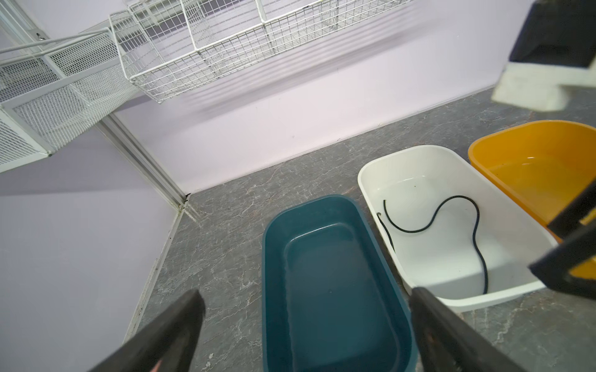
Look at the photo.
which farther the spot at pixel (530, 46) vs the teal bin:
teal bin
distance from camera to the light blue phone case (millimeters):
Light blue phone case not found.
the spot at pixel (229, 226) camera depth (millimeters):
489
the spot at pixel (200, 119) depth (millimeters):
547
